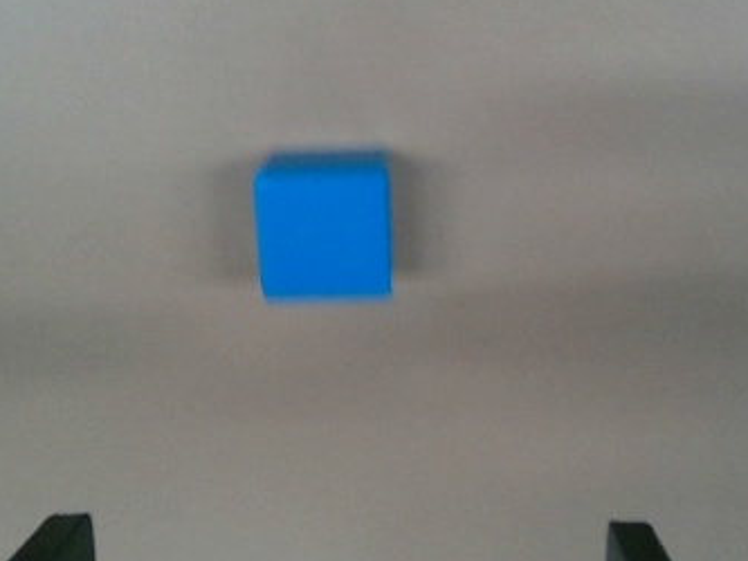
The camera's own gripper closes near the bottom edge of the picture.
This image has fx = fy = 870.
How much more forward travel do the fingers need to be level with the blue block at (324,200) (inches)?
around 6.5 inches

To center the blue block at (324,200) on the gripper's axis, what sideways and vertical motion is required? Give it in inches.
0.9 inches left / 2.0 inches up

